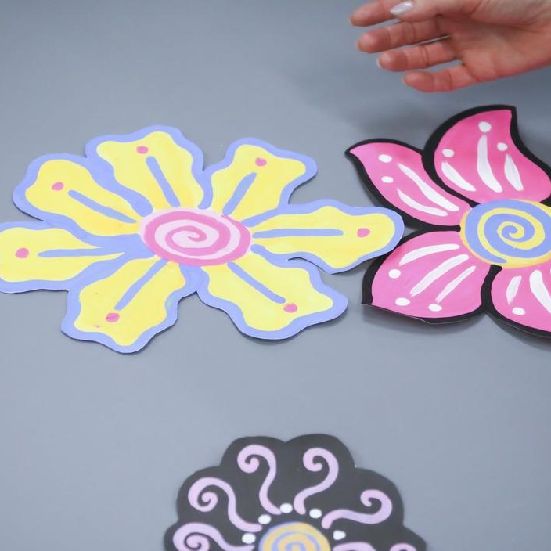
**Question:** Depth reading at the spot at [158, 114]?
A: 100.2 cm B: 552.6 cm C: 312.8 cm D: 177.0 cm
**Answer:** A: 100.2 cm

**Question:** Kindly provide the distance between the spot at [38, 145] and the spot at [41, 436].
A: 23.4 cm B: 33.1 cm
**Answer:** A: 23.4 cm

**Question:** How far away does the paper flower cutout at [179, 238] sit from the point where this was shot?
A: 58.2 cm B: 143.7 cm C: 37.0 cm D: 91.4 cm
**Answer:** D: 91.4 cm

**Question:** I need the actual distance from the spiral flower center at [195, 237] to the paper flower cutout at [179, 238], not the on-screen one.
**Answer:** 0.9 cm

